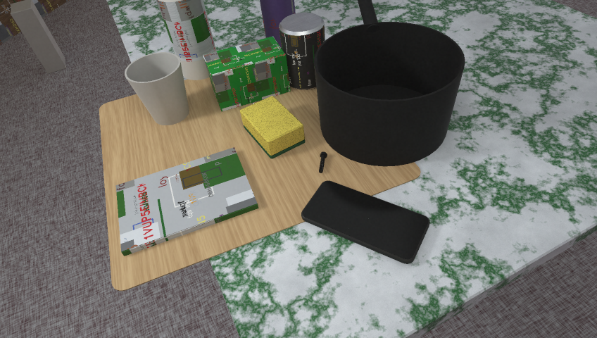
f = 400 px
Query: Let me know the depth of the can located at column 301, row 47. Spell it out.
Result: Sixty-four centimetres.
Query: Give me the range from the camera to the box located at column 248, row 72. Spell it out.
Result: Sixty-five centimetres.
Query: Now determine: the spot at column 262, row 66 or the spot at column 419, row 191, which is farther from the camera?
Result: The spot at column 262, row 66.
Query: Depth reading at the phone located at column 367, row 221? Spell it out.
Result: Forty-nine centimetres.
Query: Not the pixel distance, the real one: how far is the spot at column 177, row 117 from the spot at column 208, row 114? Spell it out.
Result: Five centimetres.
